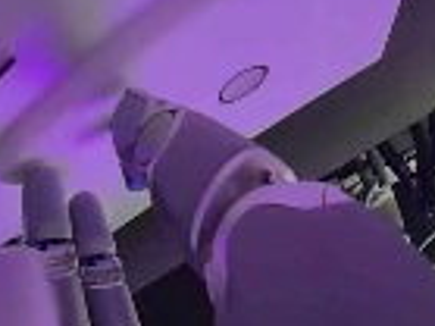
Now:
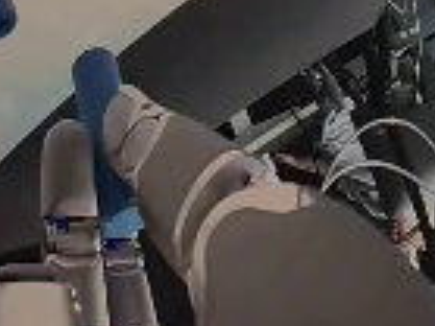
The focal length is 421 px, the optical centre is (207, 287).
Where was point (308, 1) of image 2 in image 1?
[381, 105]
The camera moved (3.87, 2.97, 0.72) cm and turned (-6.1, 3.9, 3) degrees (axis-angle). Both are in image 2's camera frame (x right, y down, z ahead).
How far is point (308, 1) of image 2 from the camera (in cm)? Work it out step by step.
Match in image 1: (381, 105)
Lens distortion: too large to triangulate
Depth by eye ≈ 36.2 cm
